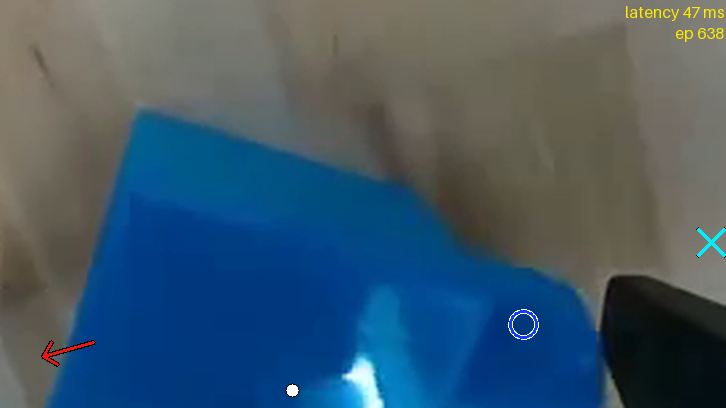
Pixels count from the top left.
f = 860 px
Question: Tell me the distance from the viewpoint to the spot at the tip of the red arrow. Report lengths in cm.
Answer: about 11.0 centimeters

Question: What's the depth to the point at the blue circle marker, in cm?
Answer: about 9.7 centimeters

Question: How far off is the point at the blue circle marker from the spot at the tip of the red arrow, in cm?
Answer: about 6.1 centimeters

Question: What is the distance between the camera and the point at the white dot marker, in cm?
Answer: about 8.9 centimeters

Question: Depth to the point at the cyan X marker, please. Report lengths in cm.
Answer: about 12.5 centimeters

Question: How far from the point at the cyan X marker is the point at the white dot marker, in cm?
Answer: about 6.6 centimeters

